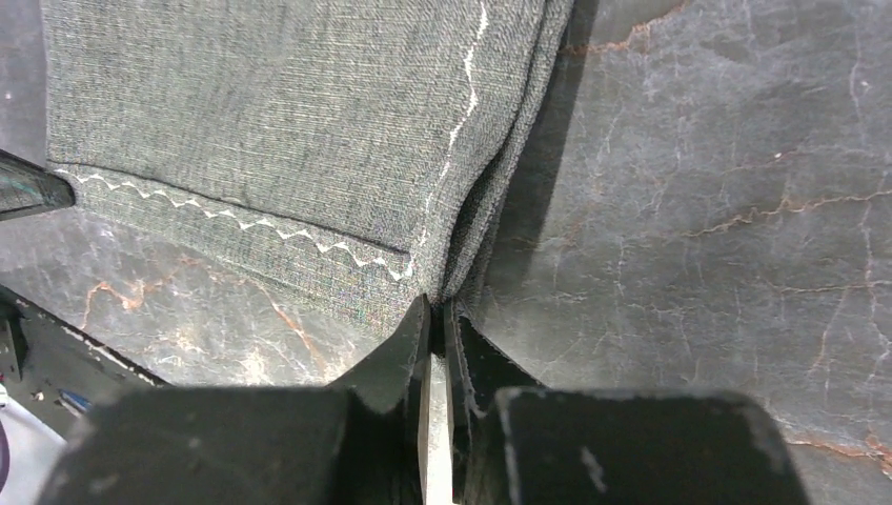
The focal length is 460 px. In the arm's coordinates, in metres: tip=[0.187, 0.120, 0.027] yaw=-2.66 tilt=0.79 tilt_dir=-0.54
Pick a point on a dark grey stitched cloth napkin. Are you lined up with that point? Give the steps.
Dark grey stitched cloth napkin: at (292, 132)
Where the gripper would land if it went straight down: (463, 289)
Offset right in the picture ~ -0.074 m
Offset up in the picture ~ 0.057 m
Picture right, in the arm's axes = (cos(yaw), sin(yaw)) = (cos(-2.66), sin(-2.66)) = (-0.886, -0.463)
Picture up, in the arm's axes = (-sin(yaw), cos(yaw)) = (0.463, -0.886)
Move = offset right * picture right + offset up * picture up = -0.074 * (-0.886, -0.463) + 0.057 * (0.463, -0.886) = (0.092, -0.016) m
New position = tip + move = (0.187, 0.120) + (0.092, -0.016) = (0.279, 0.104) m
Distance to move = sqrt(0.092**2 + (-0.016)**2) = 0.093 m
Lined up (within 0.02 m)? 0.093 >= 0.02, so no
